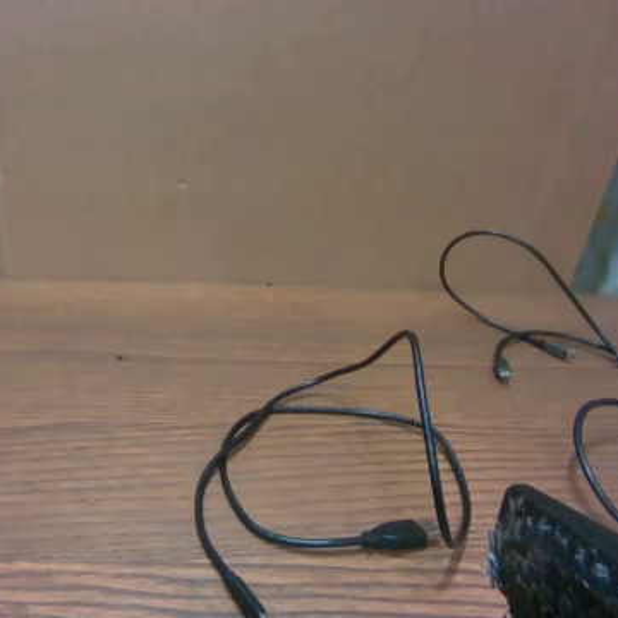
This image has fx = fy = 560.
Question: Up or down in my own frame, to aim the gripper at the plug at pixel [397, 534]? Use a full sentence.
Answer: In the end effector's frame, the vertical direction toward the plug at pixel [397, 534] is down.

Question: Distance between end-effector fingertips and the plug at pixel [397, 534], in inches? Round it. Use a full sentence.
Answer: Right now, the plug at pixel [397, 534] is 10 inches from the gripper tips.

